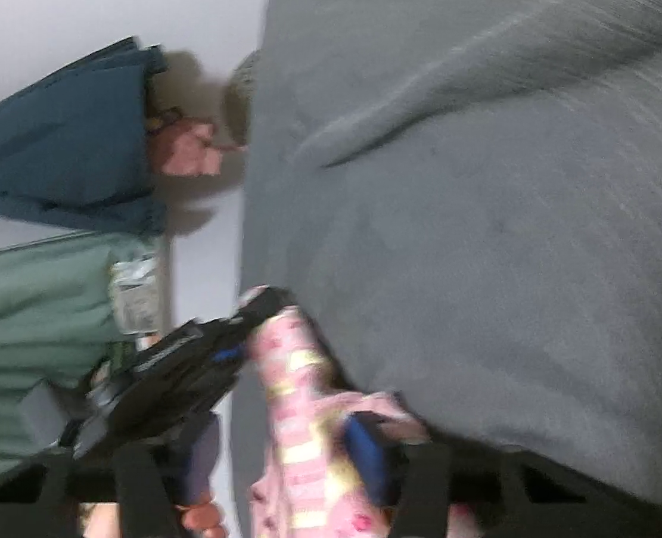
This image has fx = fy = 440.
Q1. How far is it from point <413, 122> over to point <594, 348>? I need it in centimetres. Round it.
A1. 9 centimetres

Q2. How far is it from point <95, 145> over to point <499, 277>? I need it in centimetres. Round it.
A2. 122 centimetres

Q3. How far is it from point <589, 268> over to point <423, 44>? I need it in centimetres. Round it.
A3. 8 centimetres

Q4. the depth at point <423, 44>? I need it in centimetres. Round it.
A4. 12 centimetres

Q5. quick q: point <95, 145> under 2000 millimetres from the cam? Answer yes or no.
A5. yes

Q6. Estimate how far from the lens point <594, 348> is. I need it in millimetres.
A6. 73 millimetres

